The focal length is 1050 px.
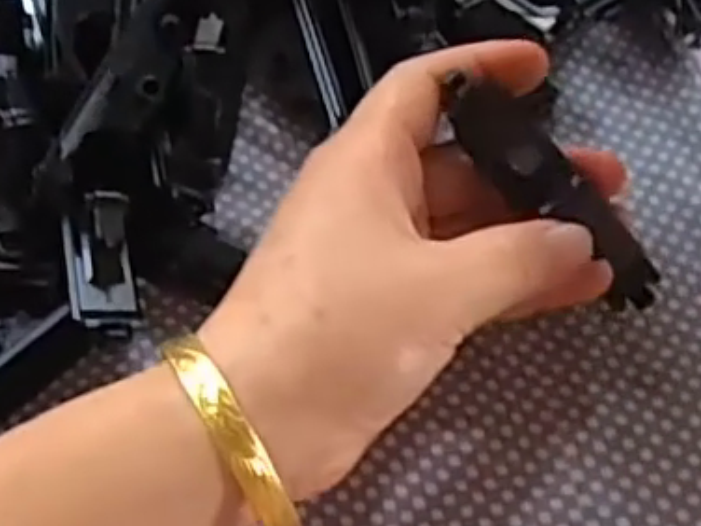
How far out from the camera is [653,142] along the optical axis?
335 millimetres

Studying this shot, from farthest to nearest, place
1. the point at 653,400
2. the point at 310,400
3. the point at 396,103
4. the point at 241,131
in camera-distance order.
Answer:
the point at 241,131
the point at 653,400
the point at 396,103
the point at 310,400

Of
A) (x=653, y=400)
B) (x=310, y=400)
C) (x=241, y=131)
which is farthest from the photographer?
(x=241, y=131)

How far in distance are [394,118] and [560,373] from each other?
0.294ft

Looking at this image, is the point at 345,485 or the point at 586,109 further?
the point at 586,109

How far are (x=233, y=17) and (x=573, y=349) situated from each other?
0.484 feet

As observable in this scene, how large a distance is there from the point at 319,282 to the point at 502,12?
146 mm

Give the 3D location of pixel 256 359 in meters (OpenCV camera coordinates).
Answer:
(-0.020, 0.021, 0.226)

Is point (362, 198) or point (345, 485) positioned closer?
point (362, 198)

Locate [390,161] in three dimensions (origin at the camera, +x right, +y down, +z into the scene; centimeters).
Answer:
(1.0, -2.5, 25.7)

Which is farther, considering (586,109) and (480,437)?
(586,109)

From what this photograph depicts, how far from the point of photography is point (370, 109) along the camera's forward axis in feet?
0.868

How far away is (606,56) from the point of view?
0.348m

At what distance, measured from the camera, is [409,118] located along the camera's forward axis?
266mm

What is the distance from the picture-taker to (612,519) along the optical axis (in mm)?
280

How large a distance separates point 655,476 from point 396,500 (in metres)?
0.069

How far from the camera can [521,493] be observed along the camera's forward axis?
11.11 inches

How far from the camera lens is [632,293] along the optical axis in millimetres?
294

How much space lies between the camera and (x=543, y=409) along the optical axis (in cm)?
29.3

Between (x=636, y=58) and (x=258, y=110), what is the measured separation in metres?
0.126

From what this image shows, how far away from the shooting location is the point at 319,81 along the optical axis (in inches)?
12.65

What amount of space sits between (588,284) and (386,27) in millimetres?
106

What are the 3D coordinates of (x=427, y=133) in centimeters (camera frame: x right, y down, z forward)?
(2.0, -3.4, 27.4)
